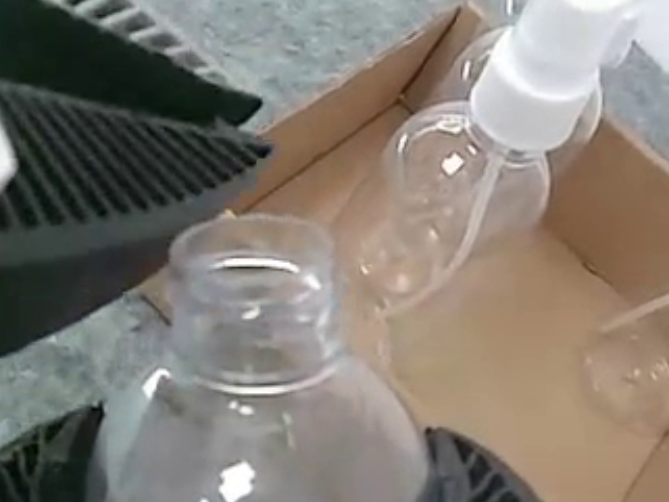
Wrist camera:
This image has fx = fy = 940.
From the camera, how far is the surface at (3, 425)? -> 27cm
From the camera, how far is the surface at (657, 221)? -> 37cm
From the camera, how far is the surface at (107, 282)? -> 11cm
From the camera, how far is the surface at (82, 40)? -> 13cm
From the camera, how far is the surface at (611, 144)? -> 37cm
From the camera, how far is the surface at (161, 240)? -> 11cm
